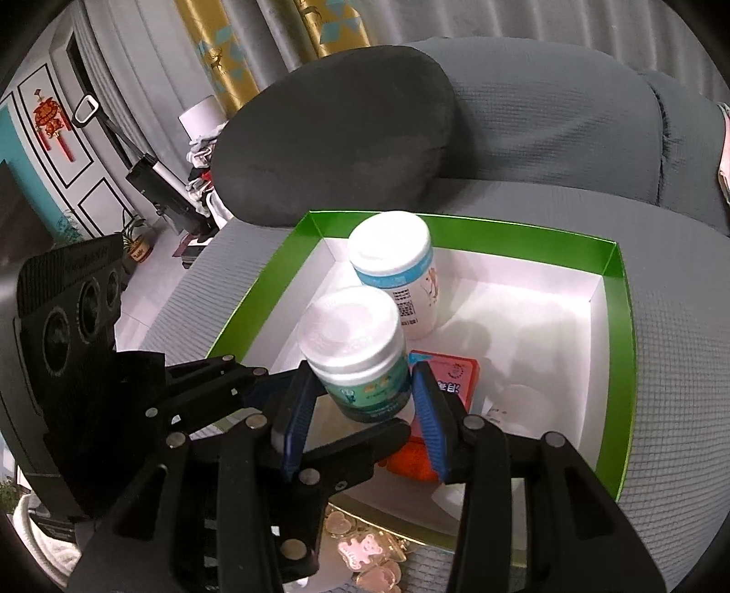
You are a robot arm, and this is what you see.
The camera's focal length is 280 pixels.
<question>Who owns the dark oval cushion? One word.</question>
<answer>Unknown</answer>
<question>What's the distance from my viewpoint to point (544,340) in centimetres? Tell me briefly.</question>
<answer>That's 18.4 cm.</answer>
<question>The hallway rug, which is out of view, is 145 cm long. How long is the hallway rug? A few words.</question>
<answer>145 cm long</answer>
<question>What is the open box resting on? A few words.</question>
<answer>A grey sofa</answer>
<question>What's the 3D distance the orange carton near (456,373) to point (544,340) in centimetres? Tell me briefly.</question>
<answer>Best guess: 8.7 cm.</answer>
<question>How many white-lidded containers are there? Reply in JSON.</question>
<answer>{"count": 2}</answer>
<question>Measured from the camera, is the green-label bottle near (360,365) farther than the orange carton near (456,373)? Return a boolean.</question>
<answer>False</answer>
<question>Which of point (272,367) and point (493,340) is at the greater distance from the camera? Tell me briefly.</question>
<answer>Point (272,367) is deeper.</answer>
